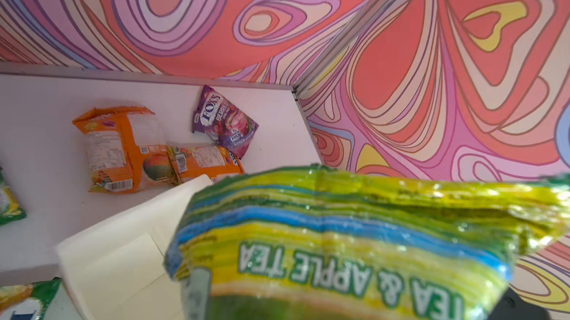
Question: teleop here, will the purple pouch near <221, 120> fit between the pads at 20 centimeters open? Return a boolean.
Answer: true

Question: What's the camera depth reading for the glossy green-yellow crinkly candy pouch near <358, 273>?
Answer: around 6 centimeters

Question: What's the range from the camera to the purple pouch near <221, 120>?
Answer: around 57 centimeters

